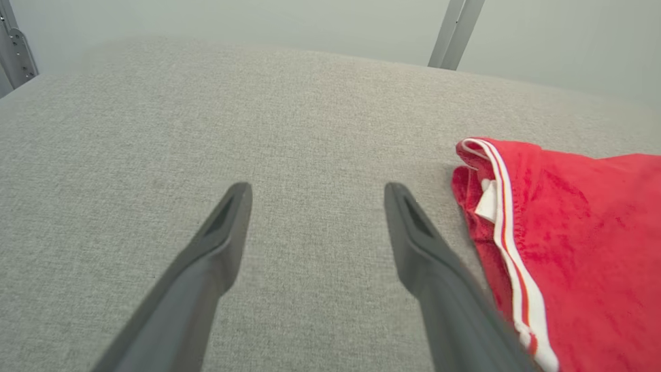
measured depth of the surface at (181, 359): 61 millimetres
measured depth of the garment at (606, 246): 214 millimetres
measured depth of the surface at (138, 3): 672 millimetres
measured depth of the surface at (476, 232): 223 millimetres
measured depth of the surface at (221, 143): 259 millimetres
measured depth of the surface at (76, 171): 217 millimetres
